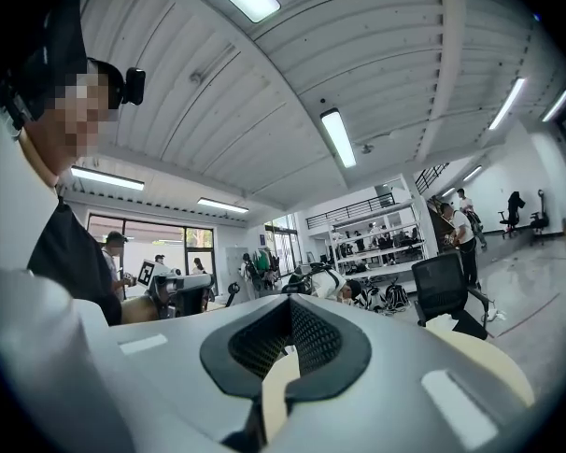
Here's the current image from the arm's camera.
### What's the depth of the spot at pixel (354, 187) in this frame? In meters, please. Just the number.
3.24

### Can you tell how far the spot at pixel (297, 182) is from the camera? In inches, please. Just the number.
121

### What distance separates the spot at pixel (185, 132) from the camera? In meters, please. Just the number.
1.34

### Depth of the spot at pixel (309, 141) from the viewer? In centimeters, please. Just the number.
189

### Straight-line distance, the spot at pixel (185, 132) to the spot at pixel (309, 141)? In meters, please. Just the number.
1.69

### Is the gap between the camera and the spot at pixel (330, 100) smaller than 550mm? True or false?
False

